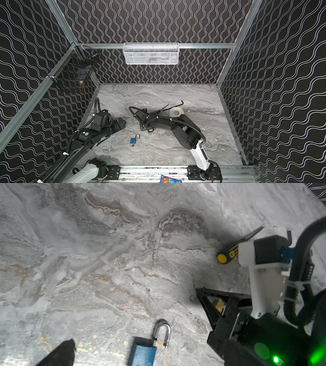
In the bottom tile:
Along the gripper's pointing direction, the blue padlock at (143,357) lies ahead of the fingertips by 8.2 cm.
